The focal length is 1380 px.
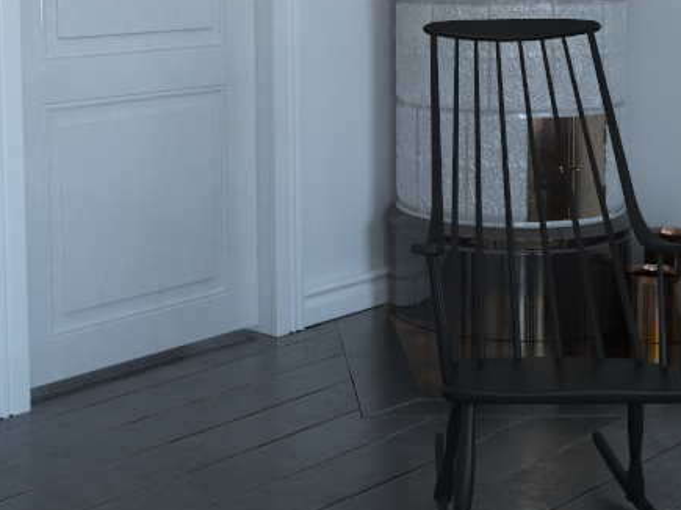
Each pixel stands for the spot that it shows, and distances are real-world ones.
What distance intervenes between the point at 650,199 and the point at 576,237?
1.64 m

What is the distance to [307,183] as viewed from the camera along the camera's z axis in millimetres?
4286

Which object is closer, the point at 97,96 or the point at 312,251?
the point at 97,96

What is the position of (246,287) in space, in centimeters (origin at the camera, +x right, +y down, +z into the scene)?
(-29, 10, 422)

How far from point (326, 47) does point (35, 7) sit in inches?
43.2

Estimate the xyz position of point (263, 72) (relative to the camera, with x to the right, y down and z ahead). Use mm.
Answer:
(-227, -543, 4091)

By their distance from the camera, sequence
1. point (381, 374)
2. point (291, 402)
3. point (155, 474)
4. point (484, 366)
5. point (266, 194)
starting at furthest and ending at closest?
point (266, 194)
point (381, 374)
point (291, 402)
point (155, 474)
point (484, 366)

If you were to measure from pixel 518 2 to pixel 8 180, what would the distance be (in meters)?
1.59

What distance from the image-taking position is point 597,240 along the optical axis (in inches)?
166

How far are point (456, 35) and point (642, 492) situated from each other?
1032 mm

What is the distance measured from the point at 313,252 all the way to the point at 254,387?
0.71 m

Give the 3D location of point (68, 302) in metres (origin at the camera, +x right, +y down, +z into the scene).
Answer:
(-0.73, 0.13, 3.70)

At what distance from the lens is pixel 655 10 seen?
4.42 metres

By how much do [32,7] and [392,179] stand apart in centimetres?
155

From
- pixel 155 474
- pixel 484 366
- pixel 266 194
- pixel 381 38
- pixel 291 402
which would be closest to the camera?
pixel 484 366

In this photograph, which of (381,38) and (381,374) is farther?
(381,38)

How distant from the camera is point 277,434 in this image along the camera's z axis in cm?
342

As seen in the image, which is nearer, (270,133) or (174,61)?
(174,61)

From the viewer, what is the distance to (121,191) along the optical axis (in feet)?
12.4

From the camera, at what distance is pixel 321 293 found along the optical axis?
438cm

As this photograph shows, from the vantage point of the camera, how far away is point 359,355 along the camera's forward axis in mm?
4060

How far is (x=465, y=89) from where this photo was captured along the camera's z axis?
4.12 metres

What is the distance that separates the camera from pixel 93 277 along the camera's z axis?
375cm
